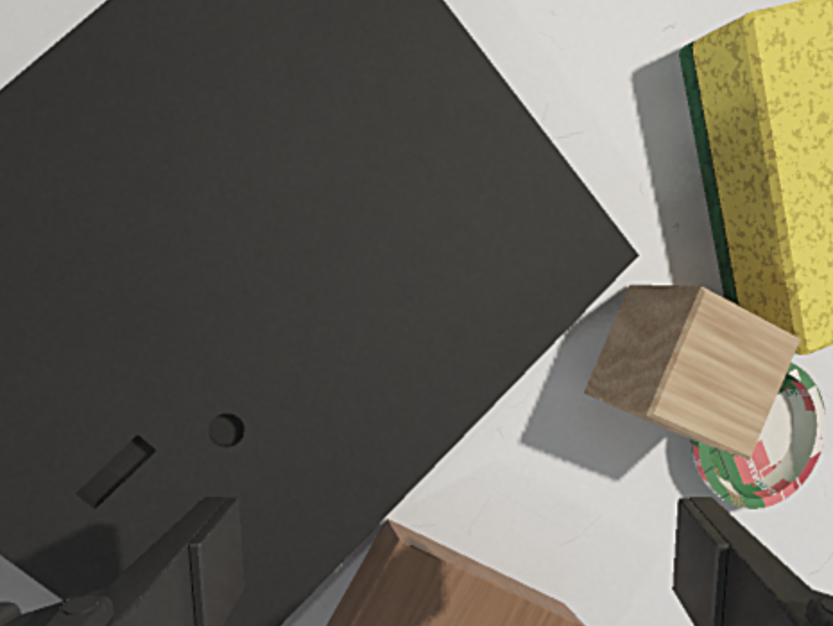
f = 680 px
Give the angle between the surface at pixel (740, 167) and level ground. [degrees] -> 90 deg
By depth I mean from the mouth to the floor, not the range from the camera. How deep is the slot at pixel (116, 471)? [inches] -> 0.2 inches
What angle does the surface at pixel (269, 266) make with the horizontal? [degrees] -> 0 deg
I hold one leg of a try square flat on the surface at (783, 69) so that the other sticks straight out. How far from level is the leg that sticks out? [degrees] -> 90 deg
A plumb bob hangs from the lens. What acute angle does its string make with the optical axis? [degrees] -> 14 deg
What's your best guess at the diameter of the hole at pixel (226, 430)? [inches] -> 0.4 inches
